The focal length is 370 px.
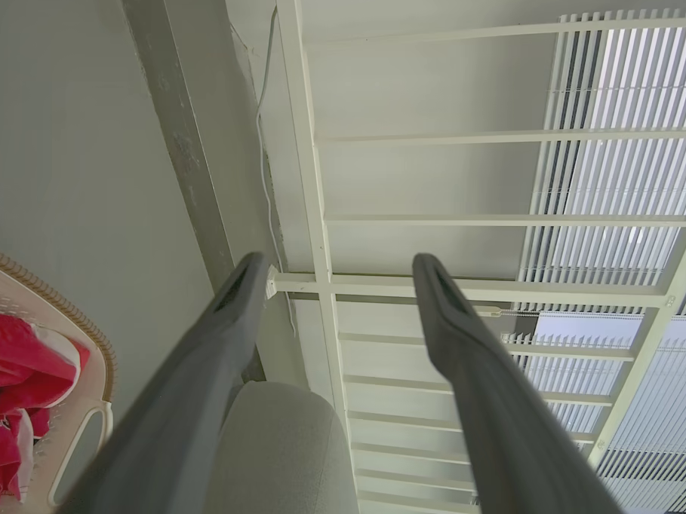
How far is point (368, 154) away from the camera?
1.021 meters

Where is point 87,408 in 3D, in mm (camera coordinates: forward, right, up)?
(388, -279, -167)

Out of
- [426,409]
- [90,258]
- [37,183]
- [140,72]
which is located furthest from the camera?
[426,409]

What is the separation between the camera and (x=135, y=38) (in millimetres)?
582

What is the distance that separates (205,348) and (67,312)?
352 mm

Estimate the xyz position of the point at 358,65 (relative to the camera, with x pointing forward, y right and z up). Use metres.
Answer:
(0.905, 0.039, 0.478)

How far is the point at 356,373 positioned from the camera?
1256mm

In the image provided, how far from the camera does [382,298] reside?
123.2 cm

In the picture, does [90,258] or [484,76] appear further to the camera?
[484,76]

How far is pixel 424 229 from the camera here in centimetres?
108.6

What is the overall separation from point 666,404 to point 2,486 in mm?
1616

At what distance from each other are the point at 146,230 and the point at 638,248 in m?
1.090

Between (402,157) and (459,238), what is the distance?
11.73 inches

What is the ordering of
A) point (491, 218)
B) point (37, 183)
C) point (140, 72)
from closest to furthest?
point (37, 183) → point (140, 72) → point (491, 218)

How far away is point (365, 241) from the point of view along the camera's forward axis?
3.822ft

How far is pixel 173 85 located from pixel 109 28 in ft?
0.402

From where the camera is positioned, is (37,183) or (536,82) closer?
(37,183)

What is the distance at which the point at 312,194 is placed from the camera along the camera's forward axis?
83.6 centimetres

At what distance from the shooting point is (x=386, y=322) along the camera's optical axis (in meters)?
1.284

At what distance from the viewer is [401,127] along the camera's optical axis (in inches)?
38.32

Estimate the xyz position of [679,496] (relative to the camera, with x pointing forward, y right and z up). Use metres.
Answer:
(1.409, 1.288, -0.920)

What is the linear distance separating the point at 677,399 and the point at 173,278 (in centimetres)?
151.1

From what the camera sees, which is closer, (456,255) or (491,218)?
(491,218)
